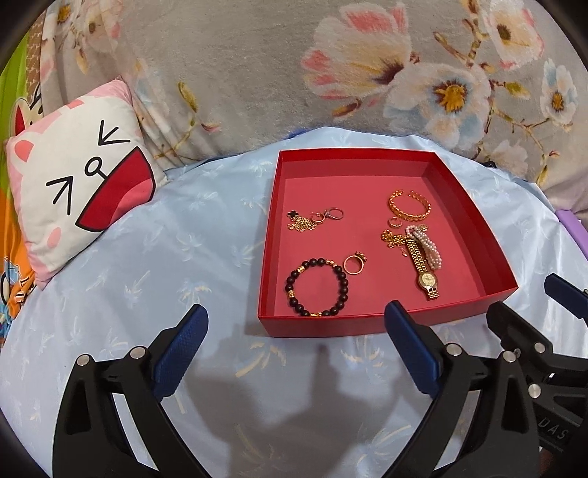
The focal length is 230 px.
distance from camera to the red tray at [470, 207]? It's 21.2 centimeters away.
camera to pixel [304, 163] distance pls Roughly 31.7 centimeters.
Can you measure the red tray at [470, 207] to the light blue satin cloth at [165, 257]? Straight line: 39.1 centimeters.
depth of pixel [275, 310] Looks like 19.8 centimeters.
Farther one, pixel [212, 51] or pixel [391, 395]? It's pixel [212, 51].
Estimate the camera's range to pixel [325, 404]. 13.5 centimeters, roughly.
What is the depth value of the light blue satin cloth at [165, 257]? About 26.0 centimeters.
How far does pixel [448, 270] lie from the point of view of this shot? That's 20.8 centimeters.
